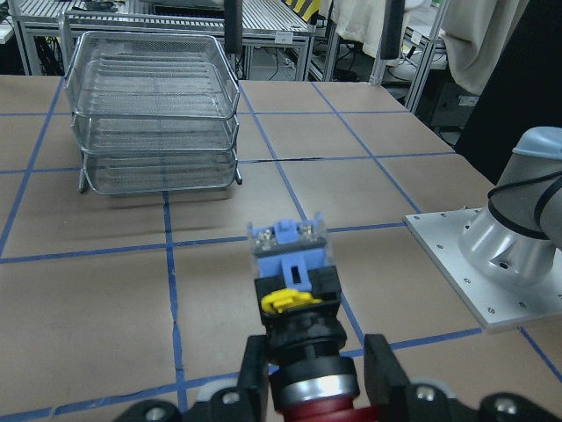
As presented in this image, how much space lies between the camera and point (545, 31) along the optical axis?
4.104 feet

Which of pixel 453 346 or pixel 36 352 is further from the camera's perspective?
pixel 453 346

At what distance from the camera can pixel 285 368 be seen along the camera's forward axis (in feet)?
0.44

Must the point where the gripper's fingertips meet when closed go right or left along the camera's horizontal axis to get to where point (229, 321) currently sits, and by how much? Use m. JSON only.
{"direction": "left", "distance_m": 0.084}

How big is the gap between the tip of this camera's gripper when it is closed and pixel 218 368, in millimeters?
365

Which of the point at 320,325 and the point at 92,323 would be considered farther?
the point at 92,323

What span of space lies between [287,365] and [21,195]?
71.5 centimetres

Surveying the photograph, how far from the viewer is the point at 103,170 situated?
0.76 metres

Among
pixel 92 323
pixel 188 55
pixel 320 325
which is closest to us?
pixel 320 325

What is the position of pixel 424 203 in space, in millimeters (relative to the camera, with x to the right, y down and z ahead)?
(289, -19, 834)

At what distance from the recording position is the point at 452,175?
0.94 metres

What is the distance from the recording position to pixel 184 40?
88.5 centimetres

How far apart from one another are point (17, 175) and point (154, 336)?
1.462 feet

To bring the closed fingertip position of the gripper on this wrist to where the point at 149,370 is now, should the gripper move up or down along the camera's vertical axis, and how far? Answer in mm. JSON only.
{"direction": "down", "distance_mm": 127}

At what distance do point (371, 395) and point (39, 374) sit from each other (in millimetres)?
451

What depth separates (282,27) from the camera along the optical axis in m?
1.82

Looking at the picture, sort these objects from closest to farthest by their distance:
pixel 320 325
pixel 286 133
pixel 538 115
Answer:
pixel 320 325, pixel 286 133, pixel 538 115

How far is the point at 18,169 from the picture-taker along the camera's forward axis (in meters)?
0.75

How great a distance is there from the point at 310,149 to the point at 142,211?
1.379 ft

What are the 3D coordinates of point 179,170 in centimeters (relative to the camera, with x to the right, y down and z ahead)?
(-20.2, -8.3, 79.3)

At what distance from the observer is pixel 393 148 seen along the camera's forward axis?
1016mm

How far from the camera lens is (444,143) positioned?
42.40 inches

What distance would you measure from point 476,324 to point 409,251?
16.0 centimetres

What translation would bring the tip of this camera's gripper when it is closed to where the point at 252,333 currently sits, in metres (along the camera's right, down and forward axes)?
(-0.053, 0.101, 0.373)

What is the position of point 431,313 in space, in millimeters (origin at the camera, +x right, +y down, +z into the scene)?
(219, 149, 601)

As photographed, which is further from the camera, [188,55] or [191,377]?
[188,55]

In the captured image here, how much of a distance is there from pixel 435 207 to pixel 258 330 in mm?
475
